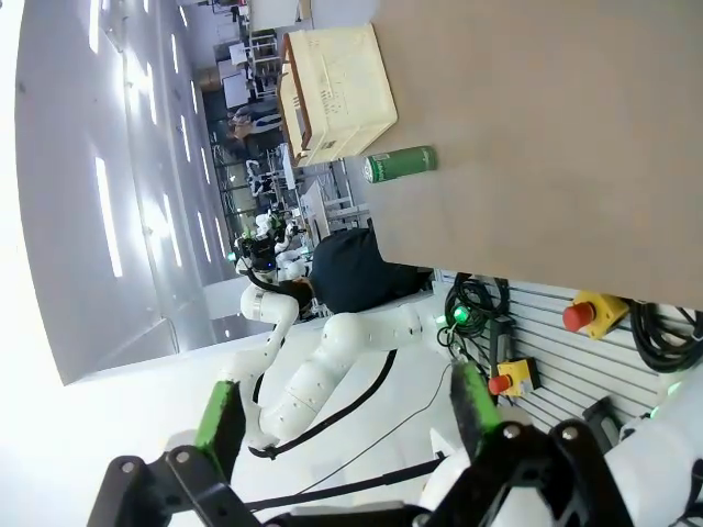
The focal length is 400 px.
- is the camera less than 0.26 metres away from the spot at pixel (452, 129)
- No.
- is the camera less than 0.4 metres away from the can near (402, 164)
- No.
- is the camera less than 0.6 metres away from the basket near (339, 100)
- No.
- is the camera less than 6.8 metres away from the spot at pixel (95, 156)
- Yes.
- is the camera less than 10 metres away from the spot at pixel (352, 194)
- Yes.
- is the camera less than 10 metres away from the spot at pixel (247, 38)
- Yes.
